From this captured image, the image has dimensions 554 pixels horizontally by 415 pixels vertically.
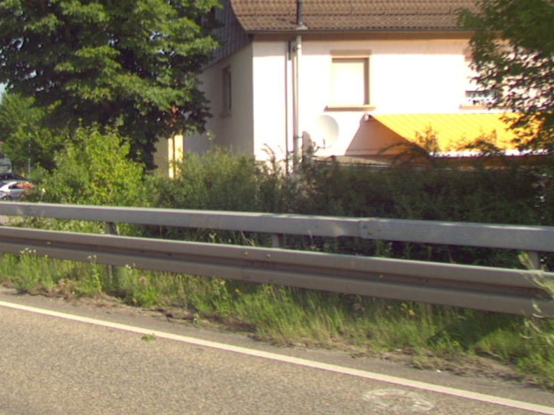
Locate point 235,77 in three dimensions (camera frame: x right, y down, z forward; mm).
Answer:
(-1157, -3553, 19727)

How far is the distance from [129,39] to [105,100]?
5.12ft

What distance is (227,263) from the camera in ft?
22.5

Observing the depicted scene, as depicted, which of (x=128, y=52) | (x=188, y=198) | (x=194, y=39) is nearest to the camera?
(x=188, y=198)

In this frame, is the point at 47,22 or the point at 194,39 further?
the point at 194,39

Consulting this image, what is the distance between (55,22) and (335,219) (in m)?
11.9

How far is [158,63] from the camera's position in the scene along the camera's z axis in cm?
1726

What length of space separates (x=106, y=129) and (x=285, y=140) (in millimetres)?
5153

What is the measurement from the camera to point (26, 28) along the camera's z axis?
16869 mm

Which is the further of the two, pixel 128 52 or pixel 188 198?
pixel 128 52

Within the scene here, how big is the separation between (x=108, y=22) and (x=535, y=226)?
1165 cm

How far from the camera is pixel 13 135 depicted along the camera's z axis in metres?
54.2

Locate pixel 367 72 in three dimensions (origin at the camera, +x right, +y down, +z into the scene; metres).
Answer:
(2.26, -3.41, 18.79)

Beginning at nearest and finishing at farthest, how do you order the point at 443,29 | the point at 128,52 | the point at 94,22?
the point at 94,22, the point at 128,52, the point at 443,29

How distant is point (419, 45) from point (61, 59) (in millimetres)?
9112

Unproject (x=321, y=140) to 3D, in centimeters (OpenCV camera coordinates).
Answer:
(106, -165, 1811)

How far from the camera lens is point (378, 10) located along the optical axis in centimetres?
1981

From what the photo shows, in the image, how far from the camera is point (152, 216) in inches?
394

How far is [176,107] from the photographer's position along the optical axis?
730 inches

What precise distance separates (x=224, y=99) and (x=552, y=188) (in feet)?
50.7

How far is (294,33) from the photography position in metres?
18.0

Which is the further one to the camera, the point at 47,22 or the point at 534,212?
the point at 47,22

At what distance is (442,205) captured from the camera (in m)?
7.49
